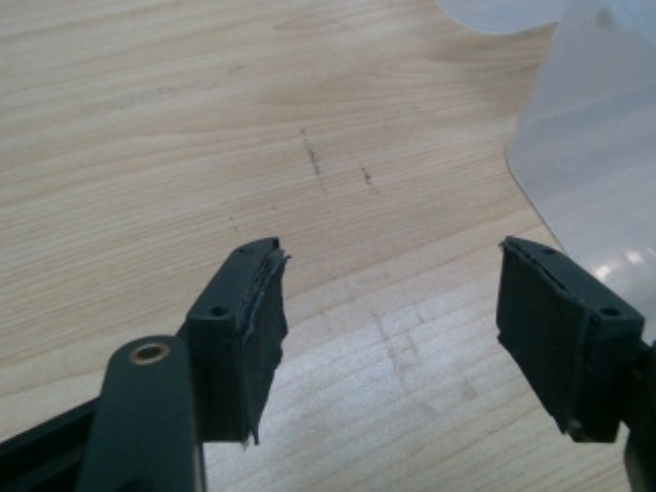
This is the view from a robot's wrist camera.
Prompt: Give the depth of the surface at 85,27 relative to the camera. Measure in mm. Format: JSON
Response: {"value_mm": 262}

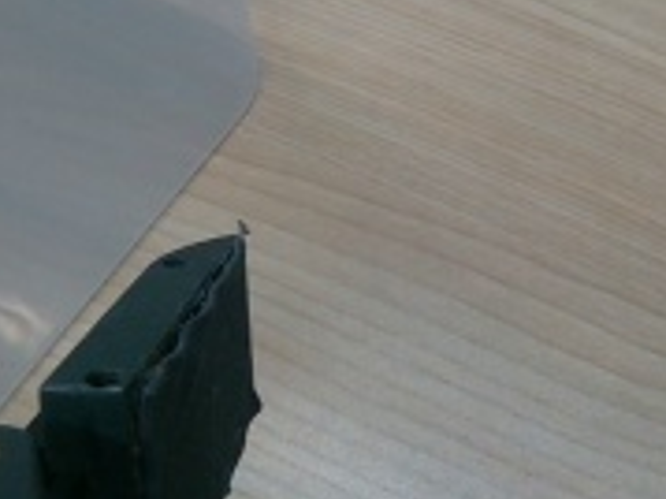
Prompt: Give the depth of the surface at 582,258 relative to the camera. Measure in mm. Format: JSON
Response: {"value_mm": 193}

